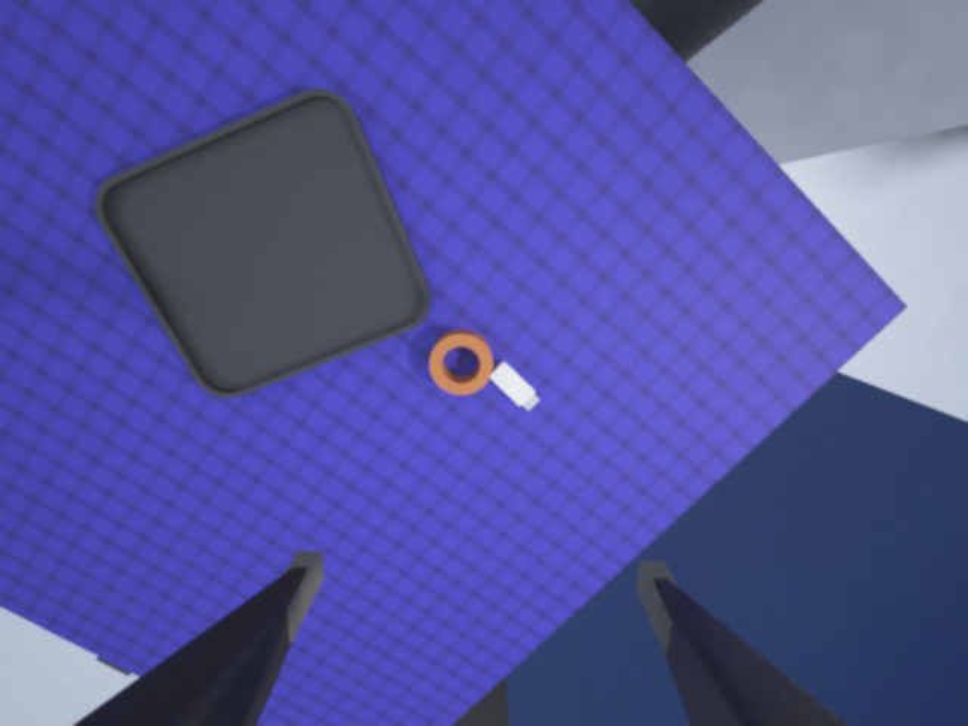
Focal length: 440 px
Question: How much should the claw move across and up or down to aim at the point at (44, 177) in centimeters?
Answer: Correction is 33.3 centimeters to the left and 15.8 centimeters up.

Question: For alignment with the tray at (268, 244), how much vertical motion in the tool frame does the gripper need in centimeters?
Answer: Looks like 10.9 centimeters up.

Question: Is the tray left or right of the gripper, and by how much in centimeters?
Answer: Best guess: 17.1 centimeters to the left.

